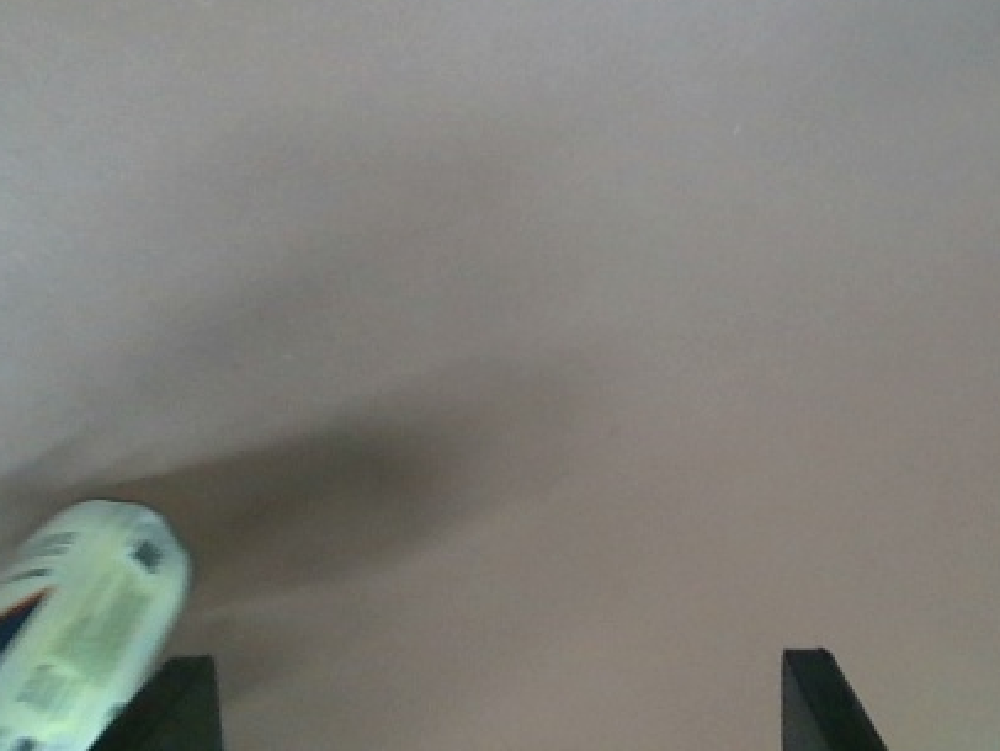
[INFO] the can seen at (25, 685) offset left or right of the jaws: left: 0.18m
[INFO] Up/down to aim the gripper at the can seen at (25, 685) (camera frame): down
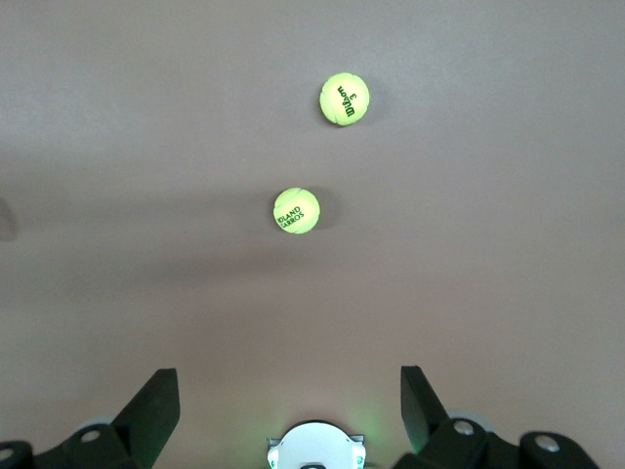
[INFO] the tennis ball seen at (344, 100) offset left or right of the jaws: right: 0.05m
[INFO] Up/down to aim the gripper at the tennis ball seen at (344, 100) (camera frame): up
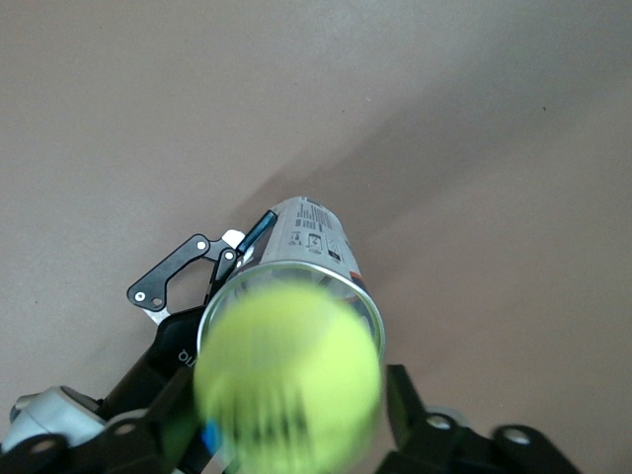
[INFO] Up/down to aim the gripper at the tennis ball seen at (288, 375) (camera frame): up
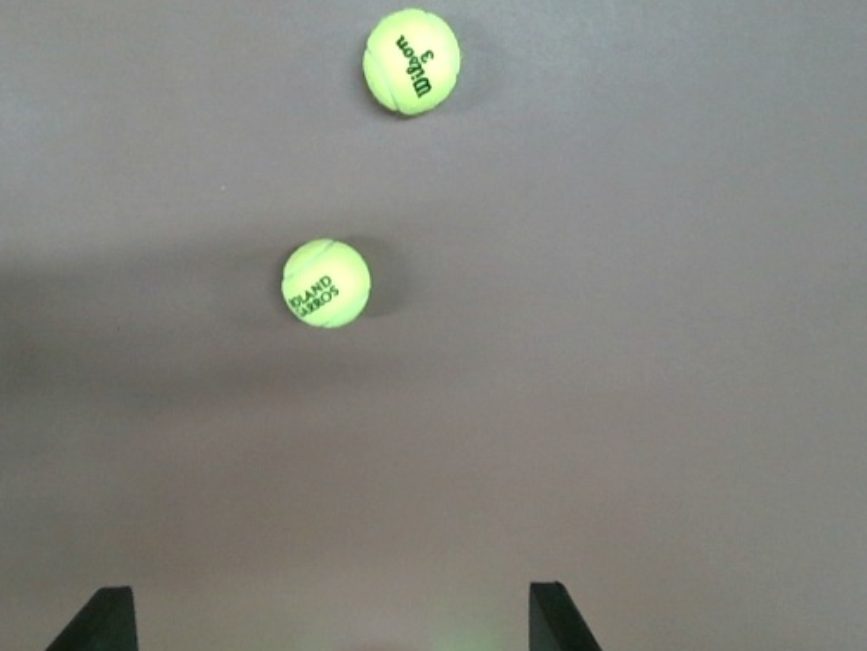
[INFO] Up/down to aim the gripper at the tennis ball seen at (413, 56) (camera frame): up
